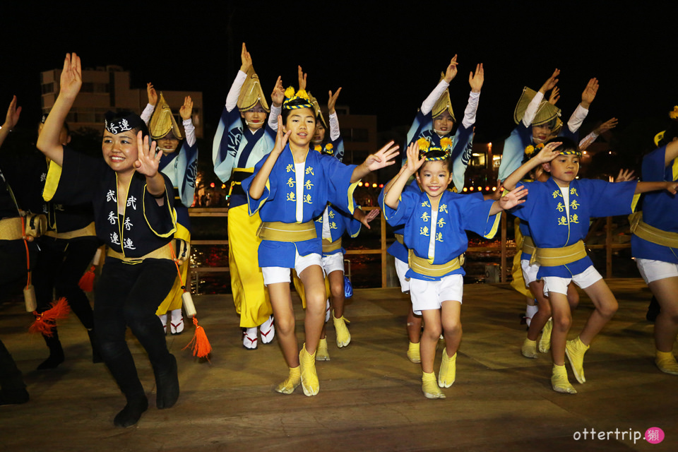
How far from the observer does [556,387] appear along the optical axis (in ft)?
11.9

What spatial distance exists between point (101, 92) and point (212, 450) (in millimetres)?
51578

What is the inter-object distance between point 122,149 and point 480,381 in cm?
287

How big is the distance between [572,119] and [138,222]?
4.39m

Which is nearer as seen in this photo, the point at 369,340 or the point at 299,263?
the point at 299,263

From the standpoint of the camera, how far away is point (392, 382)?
386cm

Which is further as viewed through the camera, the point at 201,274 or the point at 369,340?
the point at 201,274

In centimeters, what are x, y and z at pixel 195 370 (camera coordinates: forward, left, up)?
(421, 112, -113)

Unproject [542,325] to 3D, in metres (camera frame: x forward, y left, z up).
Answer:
(4.43, -1.67, -0.82)

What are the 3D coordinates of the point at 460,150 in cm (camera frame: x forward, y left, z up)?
(523, -118, 74)

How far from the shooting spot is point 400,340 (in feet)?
16.7

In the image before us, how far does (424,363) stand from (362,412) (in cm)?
60

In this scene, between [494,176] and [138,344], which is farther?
[494,176]

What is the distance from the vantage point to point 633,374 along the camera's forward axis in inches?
156

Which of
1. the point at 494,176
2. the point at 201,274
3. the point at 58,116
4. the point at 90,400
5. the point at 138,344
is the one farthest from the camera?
the point at 494,176

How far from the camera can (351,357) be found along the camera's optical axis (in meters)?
4.54

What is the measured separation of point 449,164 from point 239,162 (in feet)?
6.79

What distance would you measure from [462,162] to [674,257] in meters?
1.98

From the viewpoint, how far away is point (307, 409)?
331 cm

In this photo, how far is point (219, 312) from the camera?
6.43m

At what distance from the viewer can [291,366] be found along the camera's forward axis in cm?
370

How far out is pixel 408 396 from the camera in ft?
11.7

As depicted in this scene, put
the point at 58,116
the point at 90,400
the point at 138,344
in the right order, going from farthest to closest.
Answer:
the point at 138,344
the point at 90,400
the point at 58,116
